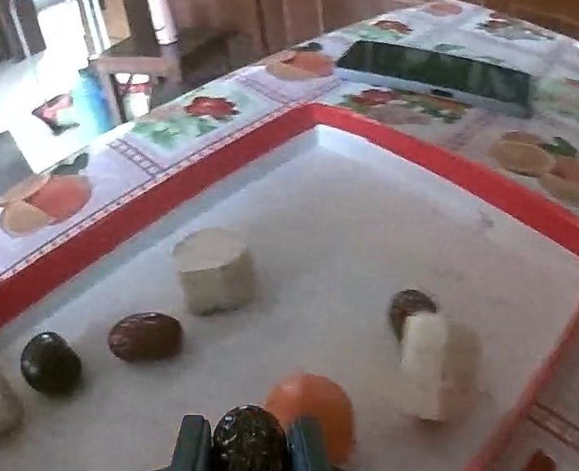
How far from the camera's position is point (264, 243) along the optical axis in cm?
25.7

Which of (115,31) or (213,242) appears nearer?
(213,242)

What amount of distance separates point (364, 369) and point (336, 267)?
0.06m

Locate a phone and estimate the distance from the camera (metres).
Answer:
(438,77), 0.384 metres

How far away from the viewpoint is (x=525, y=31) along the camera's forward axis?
485mm

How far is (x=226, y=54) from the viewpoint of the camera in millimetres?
1451

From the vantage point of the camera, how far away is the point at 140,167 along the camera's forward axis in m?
0.32

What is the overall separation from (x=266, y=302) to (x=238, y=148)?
0.10 meters

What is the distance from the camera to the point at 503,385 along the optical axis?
0.608ft

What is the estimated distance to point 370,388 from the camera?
18.9cm

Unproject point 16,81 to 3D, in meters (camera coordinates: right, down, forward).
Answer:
(-1.661, -1.016, 2.745)

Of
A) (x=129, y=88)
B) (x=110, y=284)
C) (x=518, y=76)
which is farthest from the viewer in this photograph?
(x=129, y=88)

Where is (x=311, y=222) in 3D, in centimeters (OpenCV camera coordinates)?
(1.1, -0.7, 26.7)

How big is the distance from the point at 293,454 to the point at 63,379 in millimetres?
126

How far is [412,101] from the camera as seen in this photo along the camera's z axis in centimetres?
37.3

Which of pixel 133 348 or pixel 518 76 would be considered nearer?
pixel 133 348

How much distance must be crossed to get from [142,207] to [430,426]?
0.17 m

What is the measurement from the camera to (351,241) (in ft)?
0.83
